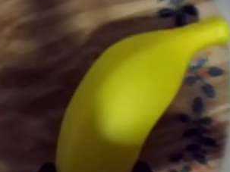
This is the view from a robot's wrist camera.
**Camera distance of the banana at (123, 108)? Answer in a sentence.**
In this image, the depth of the banana at (123, 108) is roughly 4.2 inches.

**Estimate how far from the lens the spot at pixel (175, 124) is. Answer in a sentence.**
Seen from the camera, the spot at pixel (175, 124) lies at a depth of 5.9 inches.

**Which is at less depth: the spot at pixel (165, 133) or the spot at pixel (77, 154)? Answer in a sentence.**
Between the spot at pixel (165, 133) and the spot at pixel (77, 154), the one that comes first in depth is the spot at pixel (77, 154).

**depth of the spot at pixel (84, 39)
Answer in a sentence.**
Looking through the camera, the spot at pixel (84, 39) is about 5.6 inches away.

